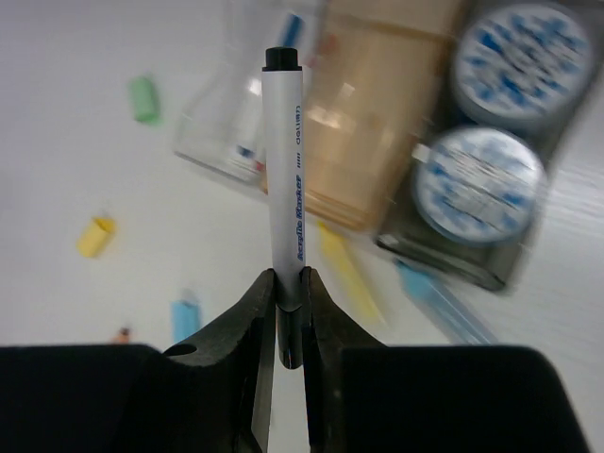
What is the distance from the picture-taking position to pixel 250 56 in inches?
12.86

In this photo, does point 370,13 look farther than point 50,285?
No

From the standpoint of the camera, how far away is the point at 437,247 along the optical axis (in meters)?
0.225

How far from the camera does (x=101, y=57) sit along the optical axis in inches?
15.22

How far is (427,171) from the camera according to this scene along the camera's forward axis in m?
0.208

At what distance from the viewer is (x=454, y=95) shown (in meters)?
0.210

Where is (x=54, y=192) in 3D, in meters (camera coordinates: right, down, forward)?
(-0.278, -0.040, 0.410)

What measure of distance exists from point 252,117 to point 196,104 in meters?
0.062

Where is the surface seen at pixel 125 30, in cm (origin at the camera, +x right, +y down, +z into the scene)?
(-18.1, -20.2, 37.6)

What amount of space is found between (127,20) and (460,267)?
39.1cm

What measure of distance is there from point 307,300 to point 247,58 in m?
0.283

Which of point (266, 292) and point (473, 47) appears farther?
point (473, 47)

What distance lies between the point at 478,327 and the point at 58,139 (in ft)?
1.483

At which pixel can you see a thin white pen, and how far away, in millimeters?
[286,170], 122 millimeters

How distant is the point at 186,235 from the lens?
1.146 feet

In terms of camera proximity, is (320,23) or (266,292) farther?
(320,23)

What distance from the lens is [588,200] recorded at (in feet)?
0.791

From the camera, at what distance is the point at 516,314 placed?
0.255m
